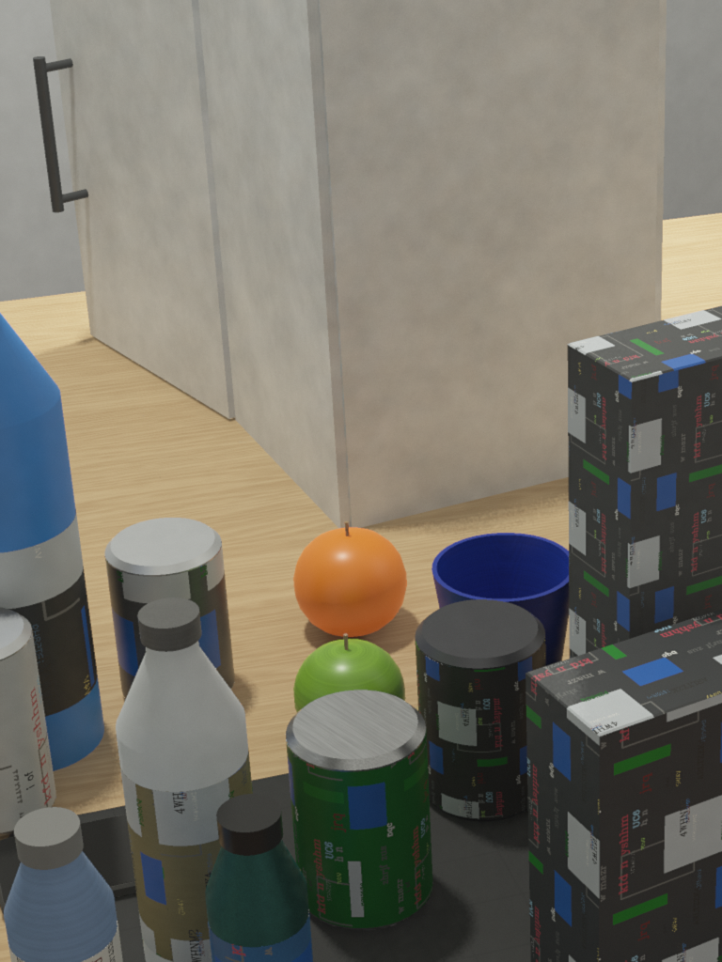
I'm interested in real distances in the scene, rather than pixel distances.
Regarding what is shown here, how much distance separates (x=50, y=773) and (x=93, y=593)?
269 mm

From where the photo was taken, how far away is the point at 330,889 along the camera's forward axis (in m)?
1.020

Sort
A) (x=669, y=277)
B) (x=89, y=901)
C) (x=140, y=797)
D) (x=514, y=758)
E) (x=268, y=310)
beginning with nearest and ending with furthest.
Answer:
1. (x=89, y=901)
2. (x=140, y=797)
3. (x=514, y=758)
4. (x=268, y=310)
5. (x=669, y=277)

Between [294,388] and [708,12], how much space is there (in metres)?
2.705

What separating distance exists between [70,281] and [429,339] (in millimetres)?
2197

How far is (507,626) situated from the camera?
3.595 ft

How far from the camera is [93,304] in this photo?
182.0cm

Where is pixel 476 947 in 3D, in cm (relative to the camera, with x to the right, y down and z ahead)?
(6.1, 24.6, 101.5)

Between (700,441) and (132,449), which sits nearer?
(700,441)

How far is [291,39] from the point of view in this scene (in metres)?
1.327

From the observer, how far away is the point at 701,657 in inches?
34.09

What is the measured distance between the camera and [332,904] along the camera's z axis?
3.361 feet

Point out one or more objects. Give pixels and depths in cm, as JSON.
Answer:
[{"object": "can", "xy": [361, 808], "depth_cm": 99.2}]

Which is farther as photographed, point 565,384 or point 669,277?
point 669,277

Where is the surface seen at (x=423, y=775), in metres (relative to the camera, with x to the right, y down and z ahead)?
(0.033, 0.155, 1.012)

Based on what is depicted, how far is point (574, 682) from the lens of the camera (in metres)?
0.852

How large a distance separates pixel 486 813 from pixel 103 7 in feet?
2.741

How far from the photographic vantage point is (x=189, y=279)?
163.7 cm
